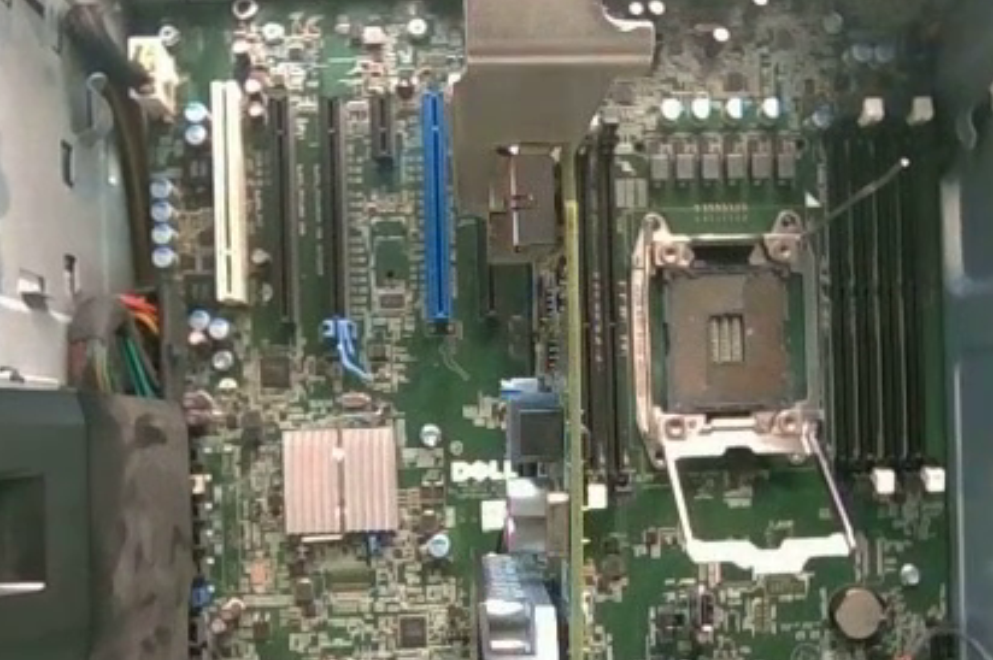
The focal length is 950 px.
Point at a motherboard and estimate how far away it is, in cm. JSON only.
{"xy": [367, 362], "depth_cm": 38.0}
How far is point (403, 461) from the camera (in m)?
0.381
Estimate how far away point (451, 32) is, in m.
0.381
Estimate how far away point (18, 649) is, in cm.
24.7
